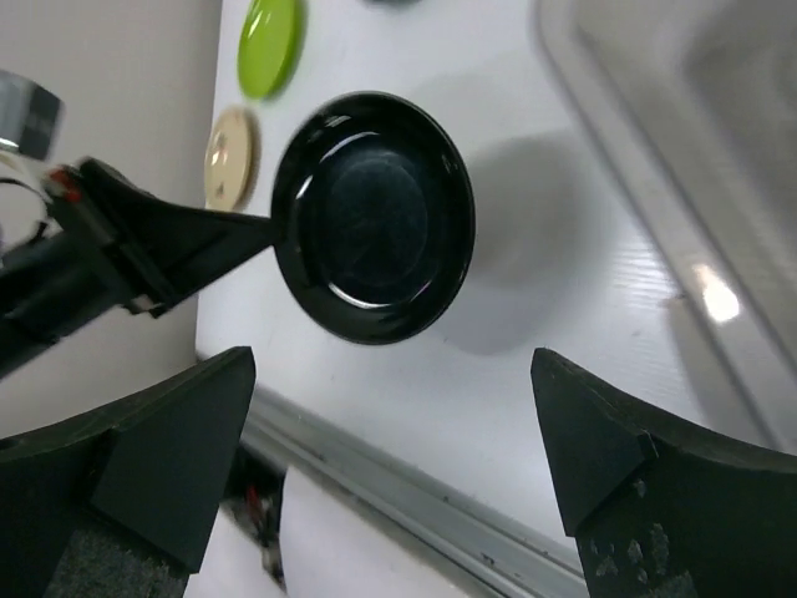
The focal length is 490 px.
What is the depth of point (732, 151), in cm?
23.8
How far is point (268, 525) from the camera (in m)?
0.564
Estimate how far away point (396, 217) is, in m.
0.283
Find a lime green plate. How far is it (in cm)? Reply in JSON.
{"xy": [267, 46], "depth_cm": 62.2}
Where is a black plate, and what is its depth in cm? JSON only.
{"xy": [371, 202], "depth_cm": 29.2}
